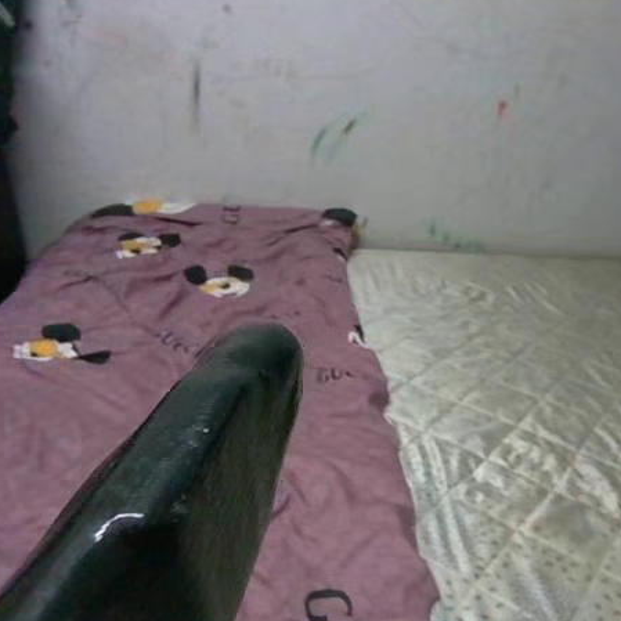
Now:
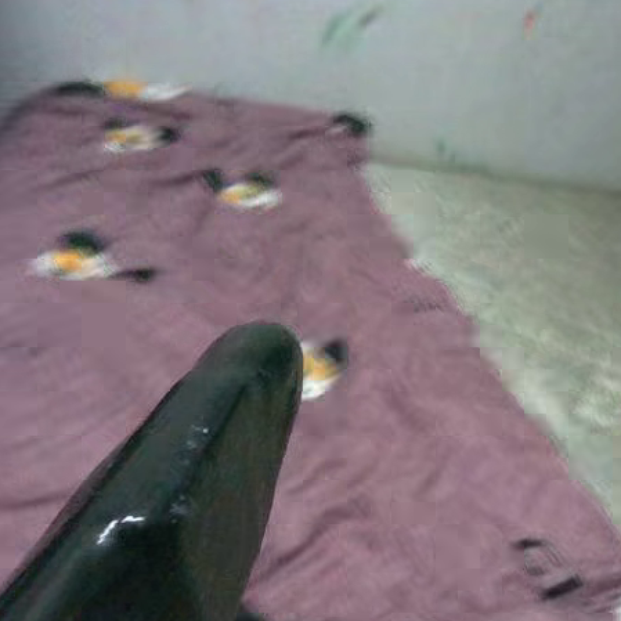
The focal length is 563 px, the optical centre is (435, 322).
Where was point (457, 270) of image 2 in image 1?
[403, 341]
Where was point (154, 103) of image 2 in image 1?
[170, 215]
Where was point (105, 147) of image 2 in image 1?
[117, 254]
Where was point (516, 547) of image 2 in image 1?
[314, 595]
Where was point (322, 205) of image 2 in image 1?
[290, 289]
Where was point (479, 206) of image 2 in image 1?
[459, 281]
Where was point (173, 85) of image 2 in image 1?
[189, 199]
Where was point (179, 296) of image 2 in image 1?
[122, 372]
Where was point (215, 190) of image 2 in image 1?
[195, 283]
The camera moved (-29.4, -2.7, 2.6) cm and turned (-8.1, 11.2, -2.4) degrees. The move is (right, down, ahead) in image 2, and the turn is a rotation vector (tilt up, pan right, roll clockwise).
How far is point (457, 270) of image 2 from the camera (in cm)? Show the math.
In image 1: (403, 341)
Lens distortion: small
Corrected for the turn = (403, 341) rotated by (8.1, -11.2, 2.4) degrees = (290, 256)
Shift in x = 290 - 457 = -167 px
Pixels from centre = 290 - 435 = -145 px
Depth = (focal length · move right - pixels from centre · move ahead) / shift = (563 · (-29.4) - (-145) · 2.6) / (-167) = (-16552.2 - (-377)) / (-167) = -16175.2 / (-167) = 96.9 cm
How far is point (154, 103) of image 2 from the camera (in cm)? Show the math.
In image 1: (170, 215)
Lens distortion: small
Corrected for the turn = (170, 215) rotated by (8.1, -11.2, 2.4) degrees = (12, 94)
Shift in x = 12 - 154 = -142 px
Pixels from centre = 12 - 435 = -423 px
Depth = (focal length · move right - pixels from centre · move ahead) / shift = (563 · (-29.4) - (-423) · 2.6) / (-142) = (-16552.2 - (-1099.8)) / (-142) = -15452.4 / (-142) = 108.8 cm
